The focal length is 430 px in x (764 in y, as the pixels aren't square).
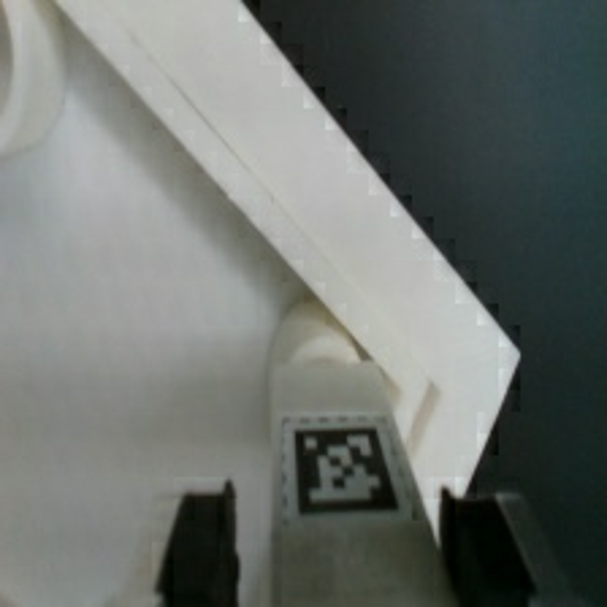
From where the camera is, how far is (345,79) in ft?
0.496

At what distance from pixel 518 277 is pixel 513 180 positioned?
22 millimetres

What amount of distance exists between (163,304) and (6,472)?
69 millimetres

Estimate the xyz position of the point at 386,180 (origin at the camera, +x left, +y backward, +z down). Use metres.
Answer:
(-0.029, -0.158, -0.025)

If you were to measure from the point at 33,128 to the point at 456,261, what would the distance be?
0.146 meters

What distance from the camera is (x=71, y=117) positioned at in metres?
0.143

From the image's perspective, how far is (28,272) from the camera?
14.9 centimetres

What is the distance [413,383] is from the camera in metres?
0.140

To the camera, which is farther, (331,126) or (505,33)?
(505,33)

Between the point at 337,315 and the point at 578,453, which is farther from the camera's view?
the point at 578,453

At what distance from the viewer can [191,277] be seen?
15.5 centimetres

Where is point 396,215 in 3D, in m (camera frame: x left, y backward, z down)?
(-0.027, -0.131, -0.014)

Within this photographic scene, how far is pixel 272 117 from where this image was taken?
12.3 centimetres

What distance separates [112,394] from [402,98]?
12.2cm

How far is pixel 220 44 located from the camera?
0.118 metres

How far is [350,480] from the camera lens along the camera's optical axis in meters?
0.087

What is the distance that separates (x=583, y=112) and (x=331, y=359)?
0.112m

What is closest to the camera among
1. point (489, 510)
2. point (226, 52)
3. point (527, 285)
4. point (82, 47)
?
point (489, 510)

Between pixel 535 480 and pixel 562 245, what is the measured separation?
58mm

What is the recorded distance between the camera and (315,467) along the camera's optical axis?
0.294 ft

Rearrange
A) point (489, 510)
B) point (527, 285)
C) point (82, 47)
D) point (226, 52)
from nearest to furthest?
point (489, 510) < point (226, 52) < point (82, 47) < point (527, 285)

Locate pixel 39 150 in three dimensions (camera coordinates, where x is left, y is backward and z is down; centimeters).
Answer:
(9.0, -14.3, -2.8)

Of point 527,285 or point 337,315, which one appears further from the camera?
point 527,285
